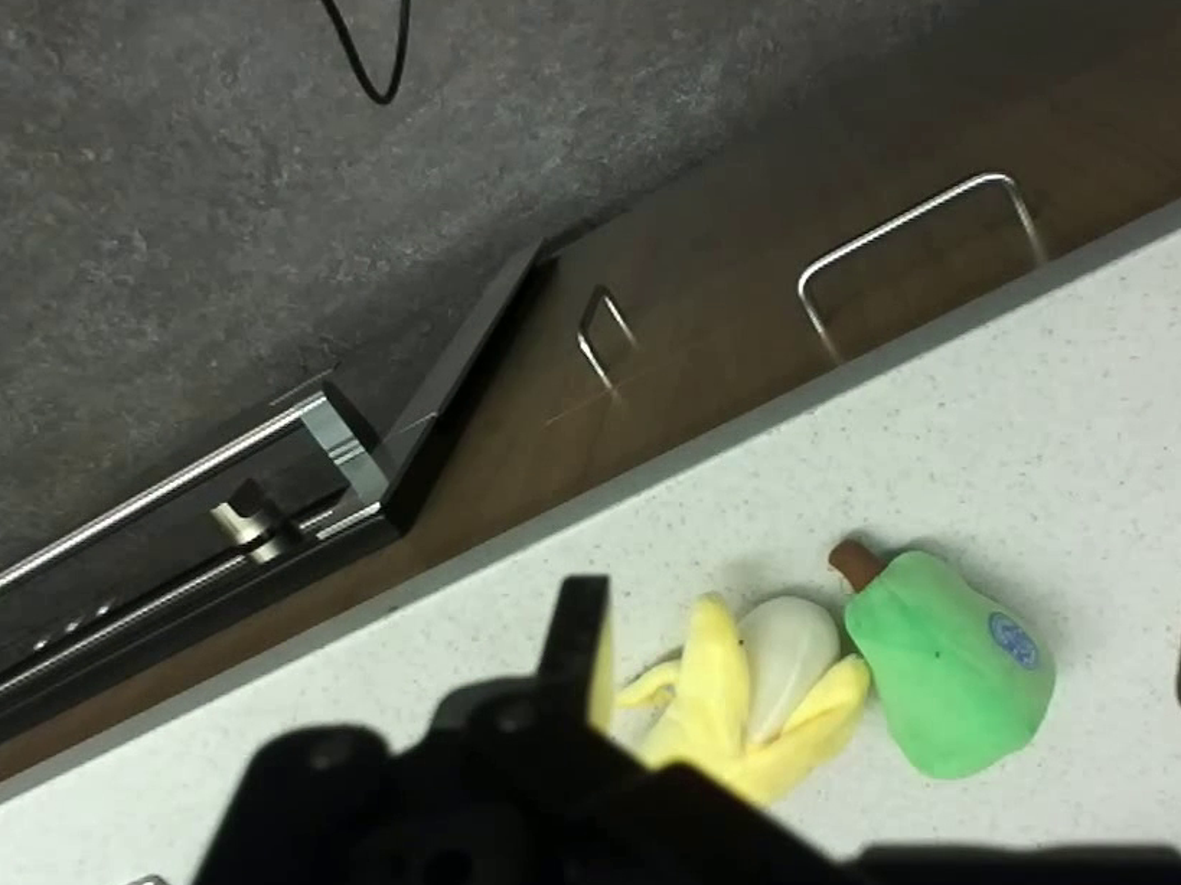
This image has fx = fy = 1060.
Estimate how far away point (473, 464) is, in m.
0.637
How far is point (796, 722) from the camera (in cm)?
40.2
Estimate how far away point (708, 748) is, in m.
0.396
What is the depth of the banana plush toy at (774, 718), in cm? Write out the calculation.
Physical size ≈ 7.4 cm
Edge pixels: (684, 644), (827, 762)
Apparent size = √((827 - 684)² + (762 - 644)²) = 185 px
Distance from the camera = focal length × physical size / apparent size = 1060 × 7.4 / 185 = 42.4 cm
